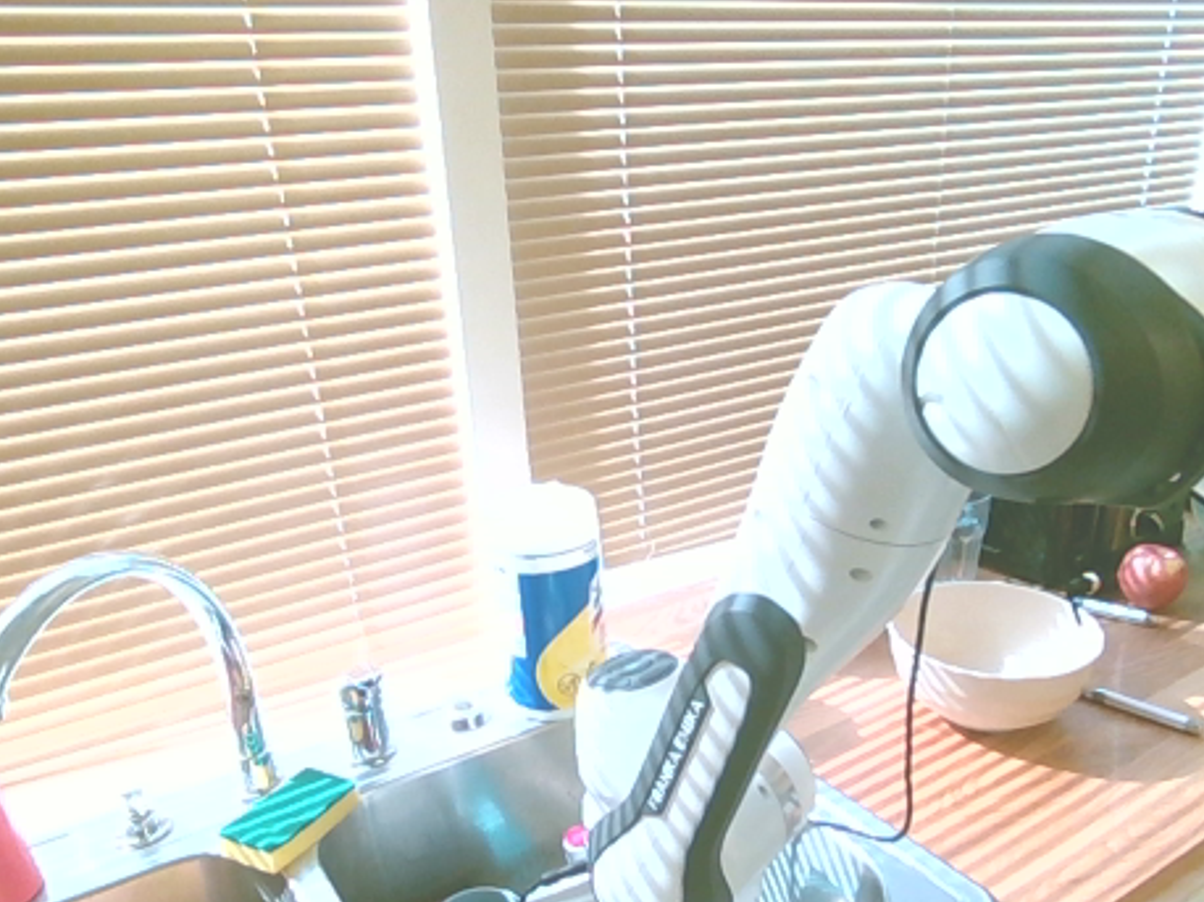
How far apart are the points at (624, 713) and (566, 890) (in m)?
0.167
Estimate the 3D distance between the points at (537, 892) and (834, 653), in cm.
33.9
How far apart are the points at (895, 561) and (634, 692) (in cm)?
23.0
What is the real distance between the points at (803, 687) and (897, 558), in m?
0.086
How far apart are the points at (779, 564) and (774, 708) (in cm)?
7.8
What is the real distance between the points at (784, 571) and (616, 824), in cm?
19.7
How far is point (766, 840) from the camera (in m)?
0.666
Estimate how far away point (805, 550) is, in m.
0.554
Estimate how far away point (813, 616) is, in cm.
55.5
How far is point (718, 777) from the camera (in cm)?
58.9
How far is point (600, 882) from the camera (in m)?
0.653
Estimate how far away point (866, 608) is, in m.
0.560
